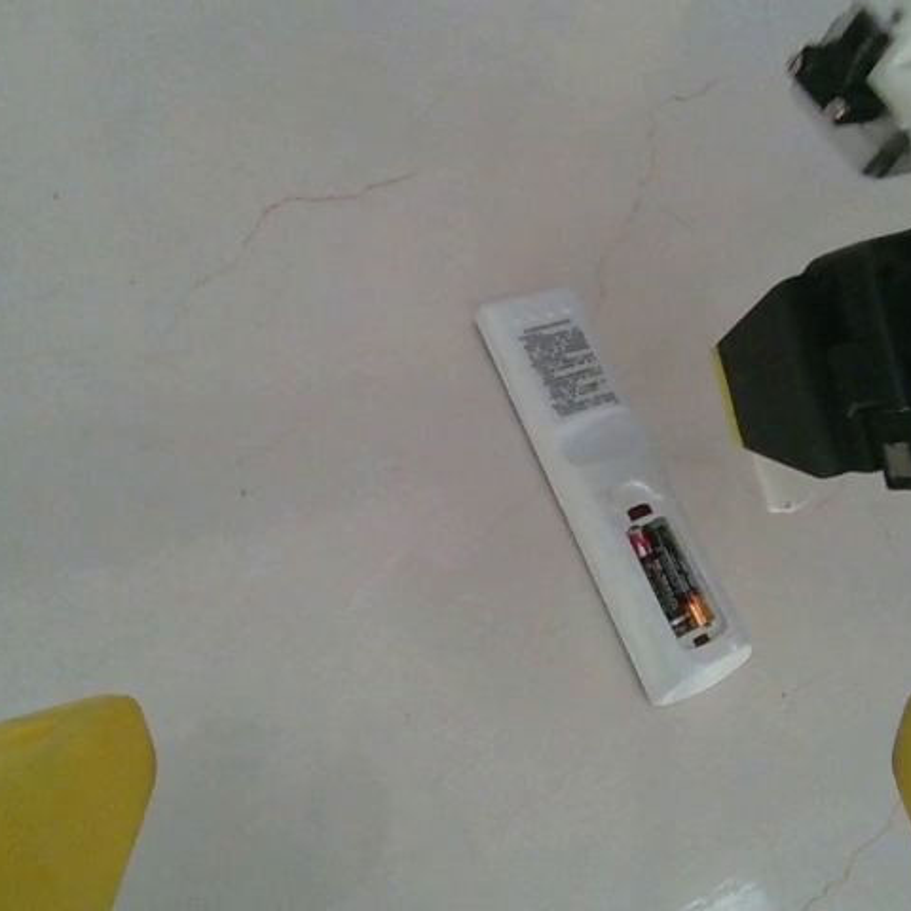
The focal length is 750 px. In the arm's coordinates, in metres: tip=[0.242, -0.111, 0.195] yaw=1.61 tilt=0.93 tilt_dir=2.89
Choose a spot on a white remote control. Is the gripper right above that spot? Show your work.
White remote control: pixel (570, 409)
Going straight down, the gripper lands at: (329, 769)
Offset right in the picture ≈ 0.084 m
Offset up in the picture ≈ 0.140 m
Picture right, in the arm's axes = (cos(yaw), sin(yaw)) = (cos(1.61), sin(1.61)) = (-0.039, 0.999)
Picture up, in the arm's axes = (-sin(yaw), cos(yaw)) = (-0.999, -0.039)
Move = offset right · picture right + offset up · picture up = 0.084 · (-0.039, 0.999) + 0.140 · (-0.999, -0.039) = (-0.143, 0.078) m
New position = tip + move = (0.242, -0.111) + (-0.143, 0.078) = (0.099, -0.033) m
Length of the move = √((-0.143)² + 0.078²) = 0.163 m
Lined up (within 0.02 m)? 0.163 ≥ 0.02, so no
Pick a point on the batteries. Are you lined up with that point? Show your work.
Batteries: pixel (669, 576)
Going straight down, the gripper lands at: (329, 769)
Offset right in the picture ≈ 0.125 m
Offset up in the picture ≈ 0.072 m
Picture right, in the arm's axes = (cos(yaw), sin(yaw)) = (cos(1.61), sin(1.61)) = (-0.039, 0.999)
Picture up, in the arm's axes = (-sin(yaw), cos(yaw)) = (-0.999, -0.039)
Move = offset right · picture right + offset up · picture up = 0.125 · (-0.039, 0.999) + 0.072 · (-0.999, -0.039) = (-0.077, 0.122) m
New position = tip + move = (0.242, -0.111) + (-0.077, 0.122) = (0.165, 0.011) m
Length of the move = √((-0.077)² + 0.122²) = 0.144 m
Lined up (within 0.02 m)? 0.144 ≥ 0.02, so no
